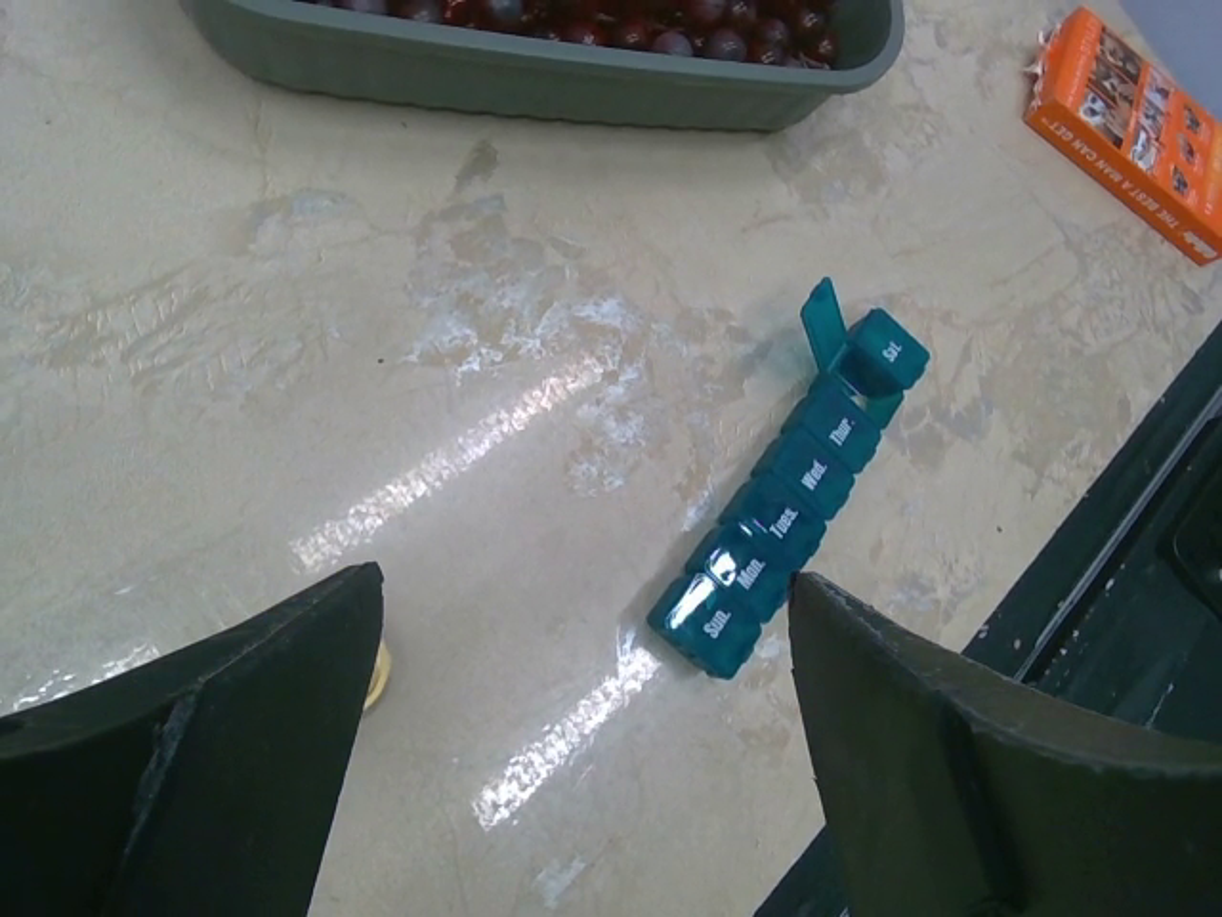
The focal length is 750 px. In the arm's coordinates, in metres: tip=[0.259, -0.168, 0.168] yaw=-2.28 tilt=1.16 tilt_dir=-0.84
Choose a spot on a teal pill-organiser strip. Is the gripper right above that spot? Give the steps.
Teal pill-organiser strip: pixel (715, 610)
Spot straight below the gripper: (475, 637)
Error right in the picture ≈ 0.094 m
Error up in the picture ≈ 0.012 m
Picture right, in the arm's axes = (cos(yaw), sin(yaw)) = (cos(-2.28), sin(-2.28)) = (-0.651, -0.759)
Picture up, in the arm's axes = (-sin(yaw), cos(yaw)) = (0.759, -0.651)
Move = error right × picture right + error up × picture up = 0.094 × (-0.651, -0.759) + 0.012 × (0.759, -0.651) = (-0.052, -0.079) m
Goal = tip + move = (0.259, -0.168) + (-0.052, -0.079) = (0.207, -0.247) m
Distance to move = √((-0.052)² + (-0.079)²) = 0.095 m
Lined up (within 0.02 m)? 0.095 ≥ 0.02, so no
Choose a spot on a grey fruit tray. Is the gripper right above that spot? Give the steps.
Grey fruit tray: pixel (298, 46)
Spot straight below the gripper: (475, 637)
Error right in the picture ≈ -0.087 m
Error up in the picture ≈ 0.212 m
Picture right, in the arm's axes = (cos(yaw), sin(yaw)) = (cos(-2.28), sin(-2.28)) = (-0.651, -0.759)
Picture up, in the arm's axes = (-sin(yaw), cos(yaw)) = (0.759, -0.651)
Move = error right × picture right + error up × picture up = -0.087 × (-0.651, -0.759) + 0.212 × (0.759, -0.651) = (0.218, -0.072) m
Goal = tip + move = (0.259, -0.168) + (0.218, -0.072) = (0.477, -0.240) m
Distance to move = √(0.218² + (-0.072)²) = 0.230 m
Lined up (within 0.02 m)? 0.230 ≥ 0.02, so no
